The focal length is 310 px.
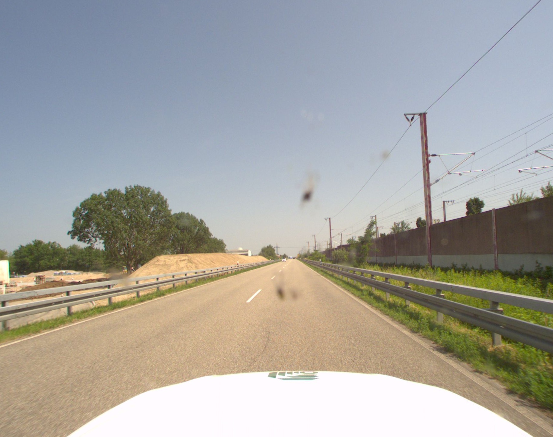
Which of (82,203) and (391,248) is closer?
(391,248)

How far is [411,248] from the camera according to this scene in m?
25.8

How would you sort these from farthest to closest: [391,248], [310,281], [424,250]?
[391,248] → [424,250] → [310,281]

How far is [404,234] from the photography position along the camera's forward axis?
1082 inches

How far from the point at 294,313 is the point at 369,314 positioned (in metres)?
1.99

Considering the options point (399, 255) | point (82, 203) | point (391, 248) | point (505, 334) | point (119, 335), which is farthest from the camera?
point (82, 203)

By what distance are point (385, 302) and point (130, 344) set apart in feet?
21.6

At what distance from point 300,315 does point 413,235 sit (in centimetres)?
2072

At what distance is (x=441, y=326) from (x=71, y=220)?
40.8m

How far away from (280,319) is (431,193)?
63.8 feet

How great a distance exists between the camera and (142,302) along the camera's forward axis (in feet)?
37.1

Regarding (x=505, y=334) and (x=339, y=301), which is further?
(x=339, y=301)

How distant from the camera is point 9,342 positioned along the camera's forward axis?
608 cm

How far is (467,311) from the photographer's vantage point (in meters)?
5.06

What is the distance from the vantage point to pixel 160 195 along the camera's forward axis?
41570 mm

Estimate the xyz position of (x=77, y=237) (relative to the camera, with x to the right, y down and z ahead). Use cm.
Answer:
(-2317, 232, 3681)

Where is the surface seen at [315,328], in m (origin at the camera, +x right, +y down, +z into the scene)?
(0.83, 2.31, 6.25)

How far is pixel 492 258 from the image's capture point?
14995 millimetres

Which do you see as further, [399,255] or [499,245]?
[399,255]

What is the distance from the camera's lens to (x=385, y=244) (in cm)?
3293

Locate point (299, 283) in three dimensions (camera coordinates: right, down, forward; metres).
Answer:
(1.34, 3.78, 17.70)

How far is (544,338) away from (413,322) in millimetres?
2842

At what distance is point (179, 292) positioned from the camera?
14372 mm
